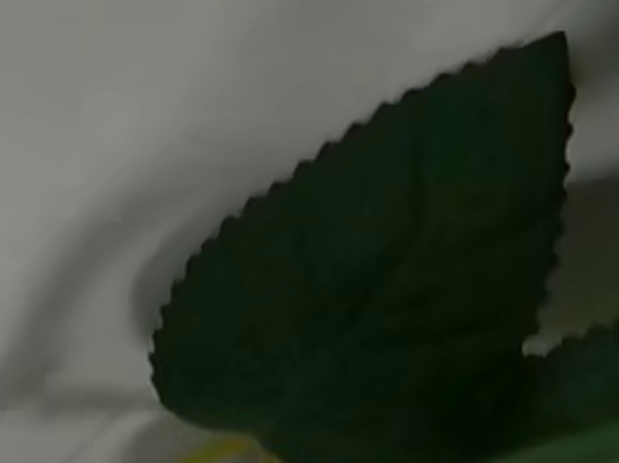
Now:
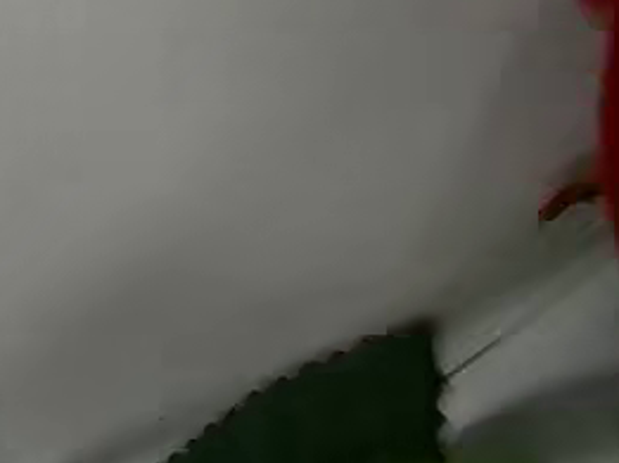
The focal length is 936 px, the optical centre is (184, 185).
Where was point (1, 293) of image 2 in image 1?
out of view
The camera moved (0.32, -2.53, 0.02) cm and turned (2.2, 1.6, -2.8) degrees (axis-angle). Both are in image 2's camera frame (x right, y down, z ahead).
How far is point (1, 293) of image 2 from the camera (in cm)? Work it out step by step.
Match in image 1: out of view, so can't triangulate
Depth ≈ 7.7 cm
